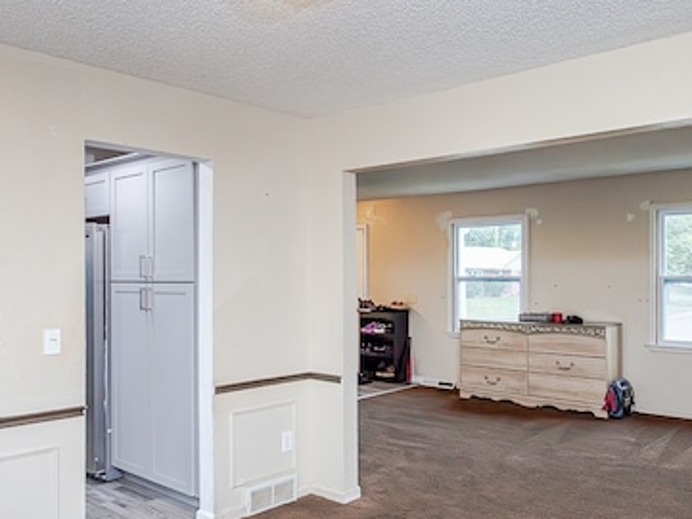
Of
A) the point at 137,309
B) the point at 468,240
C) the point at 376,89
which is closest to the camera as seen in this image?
the point at 376,89

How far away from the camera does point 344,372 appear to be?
4.07m

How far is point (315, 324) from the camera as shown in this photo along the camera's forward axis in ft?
13.9

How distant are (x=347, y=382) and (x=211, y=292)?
1.03 metres

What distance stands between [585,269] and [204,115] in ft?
15.0

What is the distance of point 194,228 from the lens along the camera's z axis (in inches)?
152

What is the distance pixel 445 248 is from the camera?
803 centimetres

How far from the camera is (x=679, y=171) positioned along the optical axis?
619cm

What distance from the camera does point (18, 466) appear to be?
2906 mm

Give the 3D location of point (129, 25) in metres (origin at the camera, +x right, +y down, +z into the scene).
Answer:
(-0.86, -0.92, 2.75)

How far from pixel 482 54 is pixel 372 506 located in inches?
102

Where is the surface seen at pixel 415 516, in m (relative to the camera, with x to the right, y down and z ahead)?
(0.40, 1.48, 3.68)

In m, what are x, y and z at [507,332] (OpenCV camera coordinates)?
(1.73, 0.79, 6.95)

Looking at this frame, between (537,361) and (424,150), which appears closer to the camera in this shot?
(424,150)

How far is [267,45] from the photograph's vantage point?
2.94 m

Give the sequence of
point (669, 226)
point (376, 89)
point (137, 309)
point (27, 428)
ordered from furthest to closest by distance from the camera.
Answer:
point (669, 226), point (137, 309), point (376, 89), point (27, 428)

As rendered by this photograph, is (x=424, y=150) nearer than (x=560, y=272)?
Yes

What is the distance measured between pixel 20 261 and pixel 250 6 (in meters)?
1.51

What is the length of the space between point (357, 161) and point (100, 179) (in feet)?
6.09

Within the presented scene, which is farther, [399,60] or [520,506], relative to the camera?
[520,506]

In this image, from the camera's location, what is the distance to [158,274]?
4.12 meters

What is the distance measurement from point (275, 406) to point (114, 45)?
85.5 inches

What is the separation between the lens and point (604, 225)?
6.66 m
